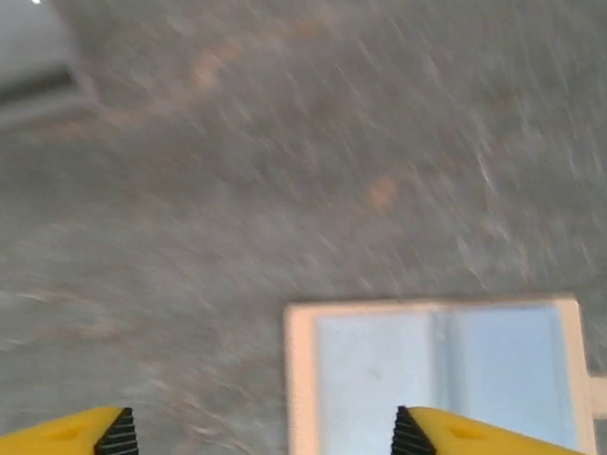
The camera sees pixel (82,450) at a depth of 7.2 centimetres.
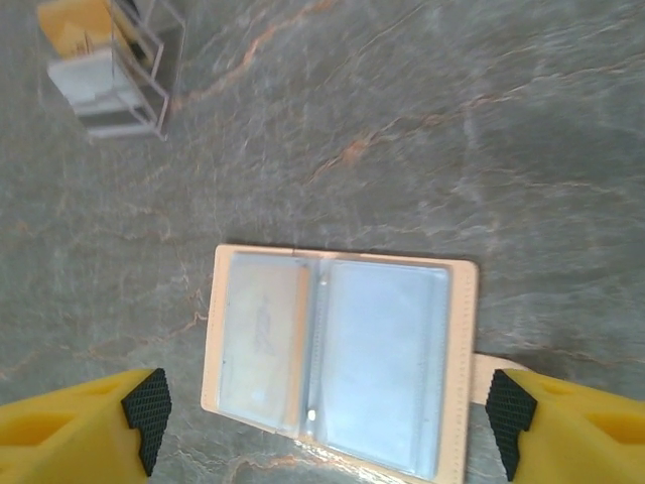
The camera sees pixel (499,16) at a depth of 18.9 centimetres.
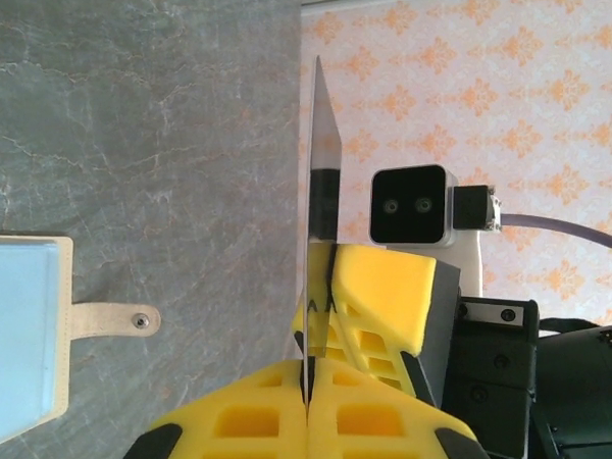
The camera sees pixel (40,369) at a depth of 22.1 centimetres.
